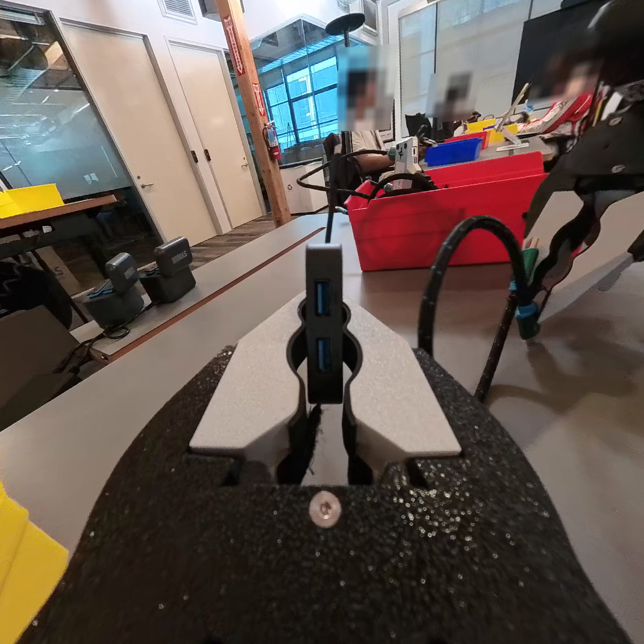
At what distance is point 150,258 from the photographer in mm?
3664

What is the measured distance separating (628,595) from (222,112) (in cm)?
561.0

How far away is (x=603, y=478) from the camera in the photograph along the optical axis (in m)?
0.139

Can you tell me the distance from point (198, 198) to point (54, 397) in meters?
4.566

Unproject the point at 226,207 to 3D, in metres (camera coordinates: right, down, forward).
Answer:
(-1.599, -1.913, 4.512)

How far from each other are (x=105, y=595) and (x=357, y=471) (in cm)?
14.4

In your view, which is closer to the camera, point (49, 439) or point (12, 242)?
point (49, 439)

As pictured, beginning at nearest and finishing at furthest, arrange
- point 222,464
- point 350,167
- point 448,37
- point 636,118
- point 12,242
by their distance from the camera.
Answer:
point 222,464 → point 636,118 → point 12,242 → point 350,167 → point 448,37

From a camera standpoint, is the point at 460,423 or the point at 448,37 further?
the point at 448,37

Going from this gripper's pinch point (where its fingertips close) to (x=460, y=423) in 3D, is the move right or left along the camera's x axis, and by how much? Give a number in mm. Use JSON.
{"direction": "right", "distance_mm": 35}

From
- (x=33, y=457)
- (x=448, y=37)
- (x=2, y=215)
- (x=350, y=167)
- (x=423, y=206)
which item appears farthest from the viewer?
(x=448, y=37)

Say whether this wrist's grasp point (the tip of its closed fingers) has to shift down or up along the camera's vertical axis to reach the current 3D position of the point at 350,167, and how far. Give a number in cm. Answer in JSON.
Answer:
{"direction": "up", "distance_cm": 111.6}

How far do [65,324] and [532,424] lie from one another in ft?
7.389

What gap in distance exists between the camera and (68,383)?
0.311m

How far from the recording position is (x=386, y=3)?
194.81 inches

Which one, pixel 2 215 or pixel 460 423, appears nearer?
pixel 460 423

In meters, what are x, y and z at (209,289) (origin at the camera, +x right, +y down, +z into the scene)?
(-0.196, -0.056, 0.471)

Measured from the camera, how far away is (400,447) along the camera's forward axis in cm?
6.4

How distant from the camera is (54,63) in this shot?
2.662 meters

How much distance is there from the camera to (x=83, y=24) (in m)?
2.759

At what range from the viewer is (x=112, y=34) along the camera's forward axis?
117.96 inches

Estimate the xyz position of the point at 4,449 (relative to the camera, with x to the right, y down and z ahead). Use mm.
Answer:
(-272, 110, 232)

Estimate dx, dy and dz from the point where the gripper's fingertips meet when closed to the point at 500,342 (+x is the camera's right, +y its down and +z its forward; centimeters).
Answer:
(14.1, 3.1, 6.1)

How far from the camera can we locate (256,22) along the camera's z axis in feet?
12.540

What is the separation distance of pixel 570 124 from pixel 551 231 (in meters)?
3.237

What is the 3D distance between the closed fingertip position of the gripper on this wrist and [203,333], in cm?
24.3

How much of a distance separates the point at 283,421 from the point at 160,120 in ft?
15.830
